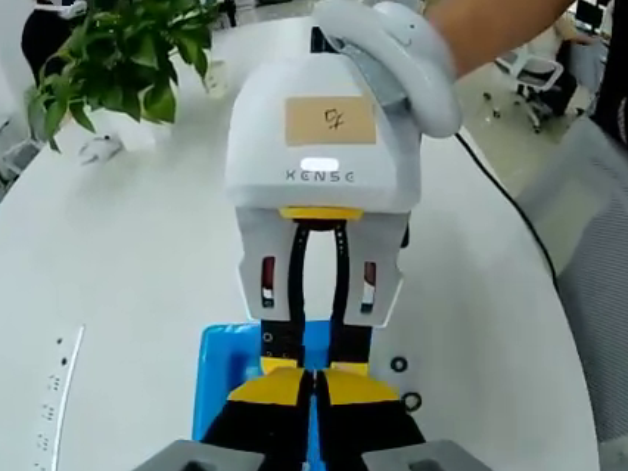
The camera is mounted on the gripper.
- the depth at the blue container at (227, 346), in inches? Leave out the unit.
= 10.0
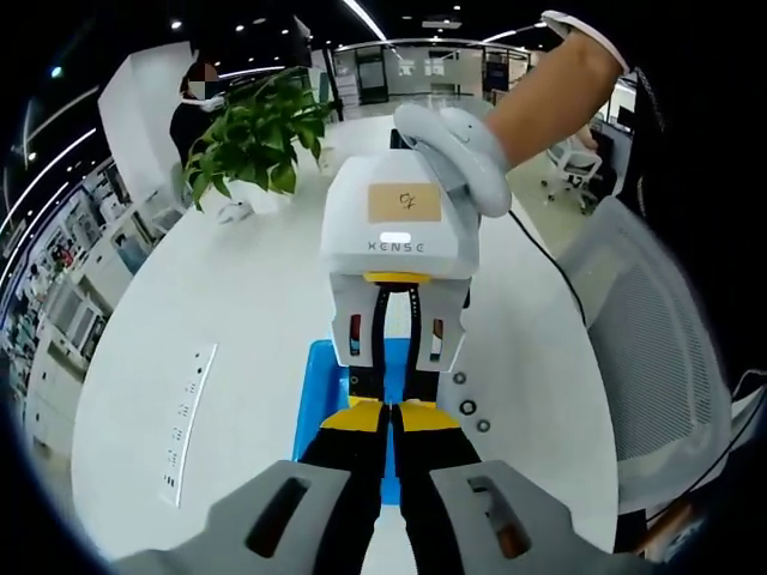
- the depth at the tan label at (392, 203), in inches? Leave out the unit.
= 3.4
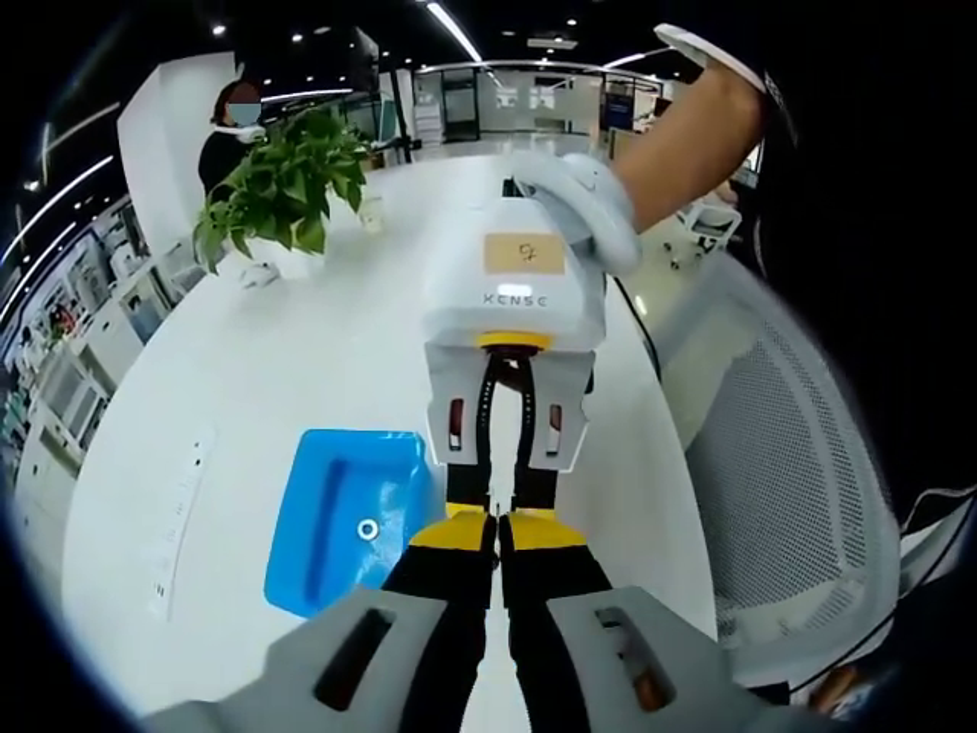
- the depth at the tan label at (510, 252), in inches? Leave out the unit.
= 3.8
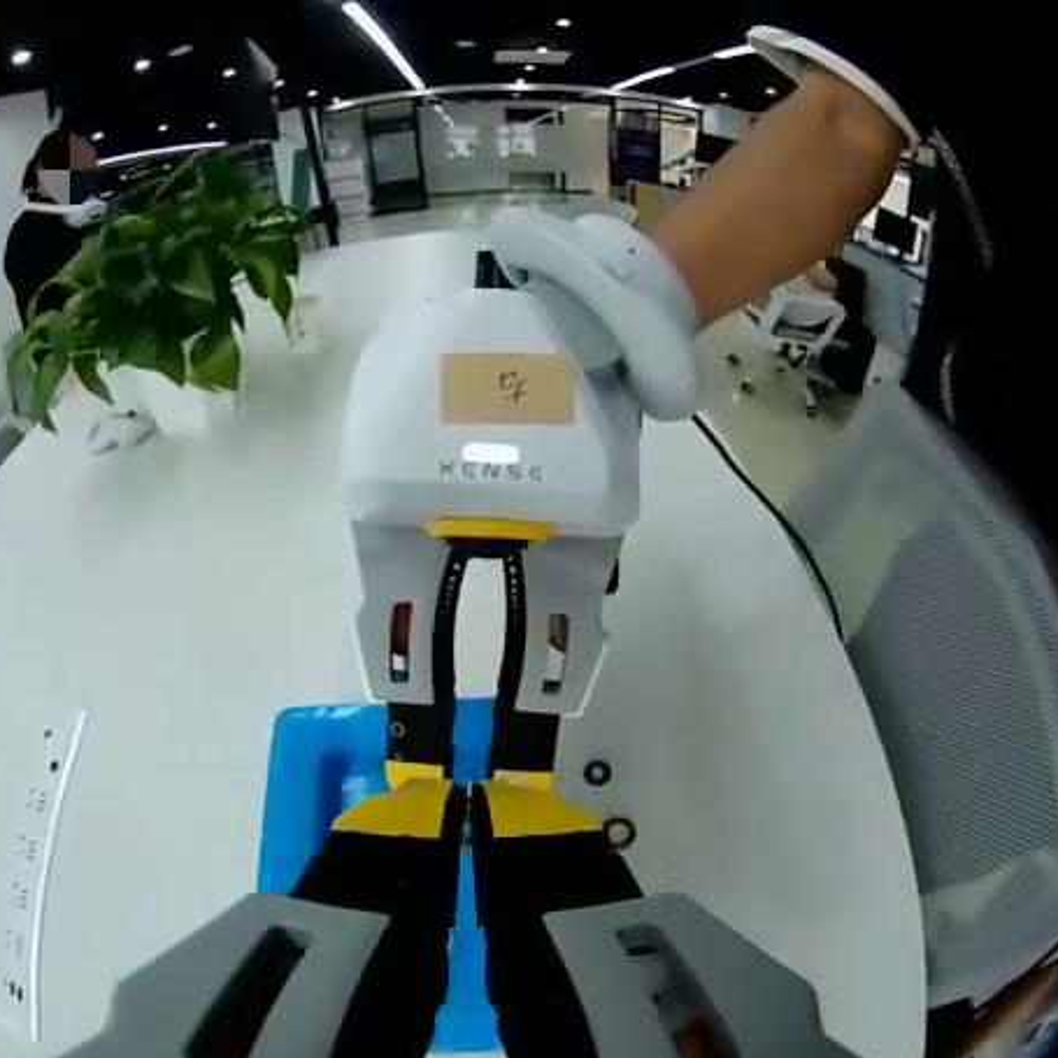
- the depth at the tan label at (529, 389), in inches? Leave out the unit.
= 3.5
